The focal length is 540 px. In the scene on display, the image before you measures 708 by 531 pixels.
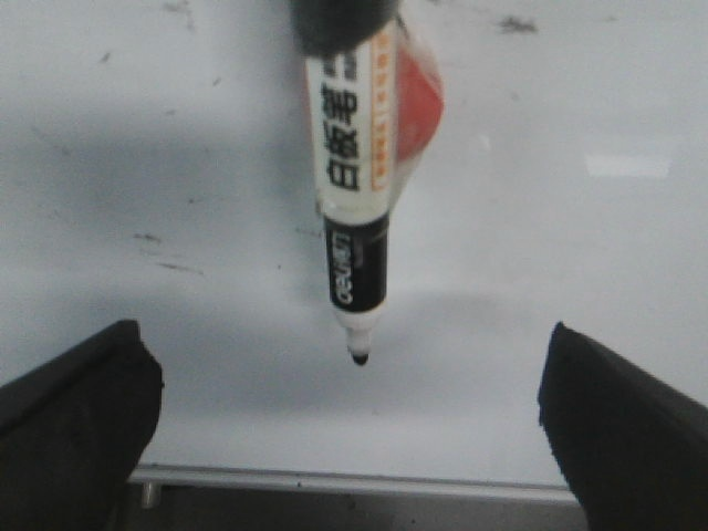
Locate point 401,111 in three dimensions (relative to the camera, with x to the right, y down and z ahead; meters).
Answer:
(0.009, -0.025, 0.105)

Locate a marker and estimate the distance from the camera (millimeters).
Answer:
(355, 187), 104 millimeters

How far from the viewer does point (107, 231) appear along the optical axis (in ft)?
0.522

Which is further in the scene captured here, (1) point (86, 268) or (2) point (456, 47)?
(1) point (86, 268)

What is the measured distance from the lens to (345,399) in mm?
238

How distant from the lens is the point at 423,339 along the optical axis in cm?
20.5

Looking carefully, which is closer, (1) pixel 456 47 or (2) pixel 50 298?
(1) pixel 456 47

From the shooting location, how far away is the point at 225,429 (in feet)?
0.859

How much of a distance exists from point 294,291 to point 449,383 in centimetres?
8.7

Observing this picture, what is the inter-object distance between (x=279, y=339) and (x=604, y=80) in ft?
0.446

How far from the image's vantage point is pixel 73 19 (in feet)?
0.378

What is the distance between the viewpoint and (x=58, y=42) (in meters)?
0.119

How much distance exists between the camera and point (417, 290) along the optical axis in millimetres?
186

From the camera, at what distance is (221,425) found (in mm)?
259

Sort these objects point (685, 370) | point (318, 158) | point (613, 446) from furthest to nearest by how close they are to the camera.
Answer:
point (685, 370) → point (318, 158) → point (613, 446)

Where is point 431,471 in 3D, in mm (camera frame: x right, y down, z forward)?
(39, 116, 274)

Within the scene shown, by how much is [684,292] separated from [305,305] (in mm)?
121
